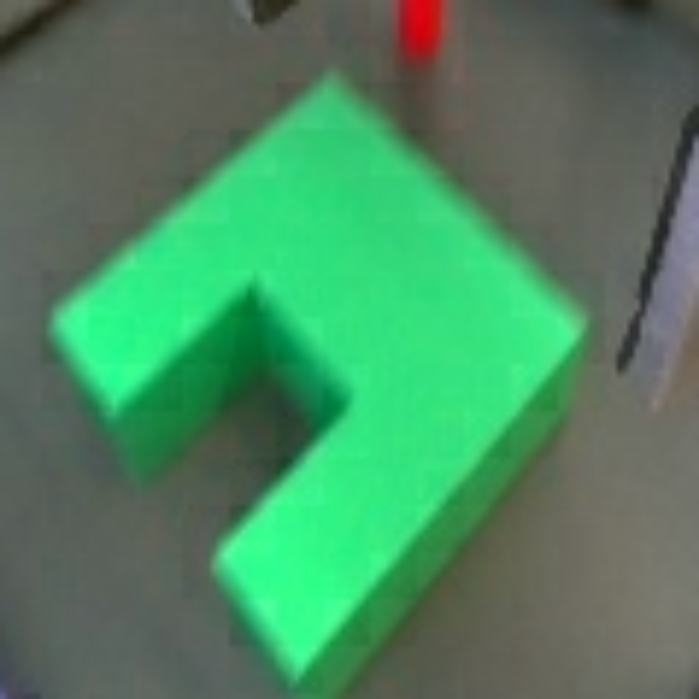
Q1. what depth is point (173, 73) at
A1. Around 32.4 centimetres.

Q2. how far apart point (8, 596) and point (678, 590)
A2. Around 17.4 centimetres.

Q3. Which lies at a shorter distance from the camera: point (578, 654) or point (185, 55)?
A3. Point (578, 654).

